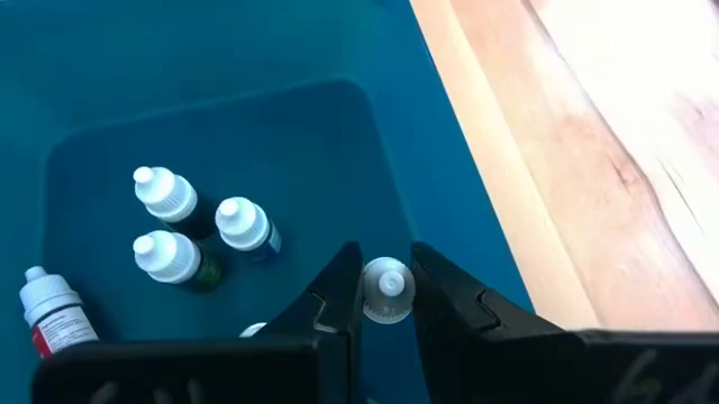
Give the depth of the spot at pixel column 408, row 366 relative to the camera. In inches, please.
5.8in
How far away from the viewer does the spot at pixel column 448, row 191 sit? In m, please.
0.135m
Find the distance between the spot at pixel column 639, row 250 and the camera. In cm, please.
17.0cm
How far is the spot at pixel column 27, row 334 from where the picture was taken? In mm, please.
147mm
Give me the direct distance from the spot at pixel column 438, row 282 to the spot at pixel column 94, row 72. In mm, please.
175mm
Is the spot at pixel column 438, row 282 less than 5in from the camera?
yes
